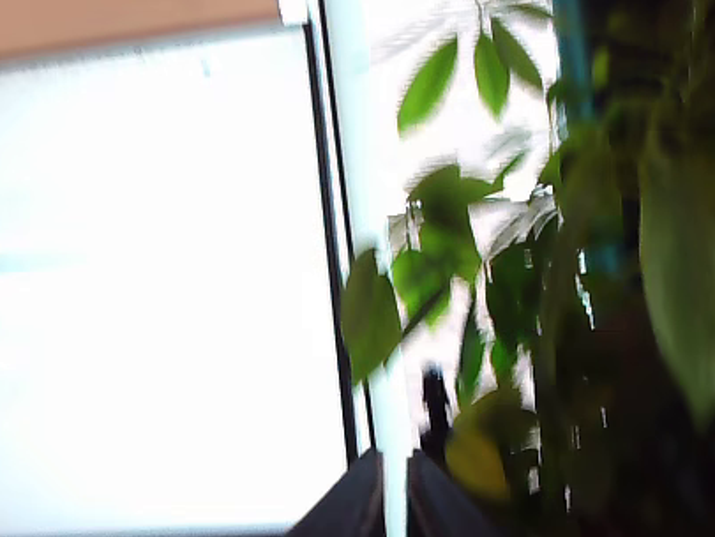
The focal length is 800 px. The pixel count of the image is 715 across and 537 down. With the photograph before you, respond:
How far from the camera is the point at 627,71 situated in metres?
0.529

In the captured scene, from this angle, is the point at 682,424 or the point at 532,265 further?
the point at 532,265

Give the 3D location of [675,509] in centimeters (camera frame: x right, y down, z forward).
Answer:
(18.0, 13.7, 44.6)

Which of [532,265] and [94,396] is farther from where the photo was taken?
[532,265]

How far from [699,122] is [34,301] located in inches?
16.09

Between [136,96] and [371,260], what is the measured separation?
170 millimetres

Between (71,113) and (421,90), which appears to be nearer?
(71,113)

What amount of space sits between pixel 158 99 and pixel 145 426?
0.196m

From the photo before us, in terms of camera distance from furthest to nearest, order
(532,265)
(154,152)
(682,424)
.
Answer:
(532,265) > (154,152) > (682,424)

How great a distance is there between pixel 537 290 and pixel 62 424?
323 millimetres

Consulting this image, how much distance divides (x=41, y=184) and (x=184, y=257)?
0.100m

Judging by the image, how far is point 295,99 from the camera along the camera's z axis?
46.5cm

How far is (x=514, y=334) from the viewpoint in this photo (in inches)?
22.14

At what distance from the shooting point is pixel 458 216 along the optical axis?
514mm

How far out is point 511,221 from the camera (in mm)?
545

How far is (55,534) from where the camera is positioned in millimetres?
506

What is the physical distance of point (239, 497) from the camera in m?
0.482

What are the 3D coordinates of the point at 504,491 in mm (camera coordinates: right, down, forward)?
(85, 130, 461)

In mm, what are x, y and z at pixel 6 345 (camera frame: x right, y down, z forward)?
(-217, 48, 504)

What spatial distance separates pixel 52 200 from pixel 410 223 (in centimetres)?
22.0

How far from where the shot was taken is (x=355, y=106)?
555mm

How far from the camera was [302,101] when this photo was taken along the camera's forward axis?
0.466 meters

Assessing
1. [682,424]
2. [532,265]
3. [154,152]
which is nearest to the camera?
[682,424]
